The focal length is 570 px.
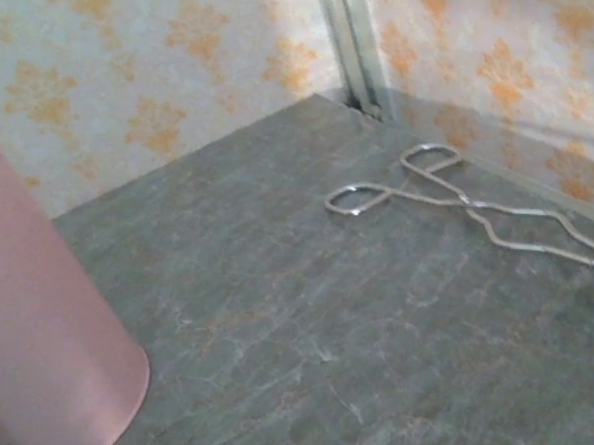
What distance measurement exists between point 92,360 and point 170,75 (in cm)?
33.0

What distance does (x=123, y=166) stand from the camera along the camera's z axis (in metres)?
0.55

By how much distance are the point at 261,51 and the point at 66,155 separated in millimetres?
201

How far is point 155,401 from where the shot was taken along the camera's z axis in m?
0.30

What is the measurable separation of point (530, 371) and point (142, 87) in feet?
1.39

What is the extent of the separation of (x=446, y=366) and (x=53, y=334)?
0.582ft

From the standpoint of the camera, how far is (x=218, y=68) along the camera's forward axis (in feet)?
1.83

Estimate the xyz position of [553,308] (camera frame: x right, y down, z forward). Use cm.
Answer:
(12.5, 4.1, 26.5)

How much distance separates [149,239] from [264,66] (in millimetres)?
220

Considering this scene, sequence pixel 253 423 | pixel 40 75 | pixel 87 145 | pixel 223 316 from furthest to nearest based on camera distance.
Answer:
pixel 87 145 > pixel 40 75 > pixel 223 316 > pixel 253 423

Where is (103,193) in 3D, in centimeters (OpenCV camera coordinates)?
(-17.7, -2.5, 55.2)

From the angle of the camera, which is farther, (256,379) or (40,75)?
(40,75)

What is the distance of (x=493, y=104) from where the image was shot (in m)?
0.45

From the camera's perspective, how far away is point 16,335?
0.25 meters

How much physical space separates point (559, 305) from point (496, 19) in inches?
9.27

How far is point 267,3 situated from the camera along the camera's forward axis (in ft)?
1.82

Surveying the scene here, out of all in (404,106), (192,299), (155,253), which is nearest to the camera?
(192,299)

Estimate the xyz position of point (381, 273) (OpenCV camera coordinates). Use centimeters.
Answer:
(4.9, 2.9, 32.9)

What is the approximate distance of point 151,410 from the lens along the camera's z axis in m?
0.30

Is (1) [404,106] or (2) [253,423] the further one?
(1) [404,106]

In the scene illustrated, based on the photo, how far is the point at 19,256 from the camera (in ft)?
0.82

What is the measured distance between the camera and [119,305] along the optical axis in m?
0.39

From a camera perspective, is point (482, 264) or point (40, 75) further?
point (40, 75)
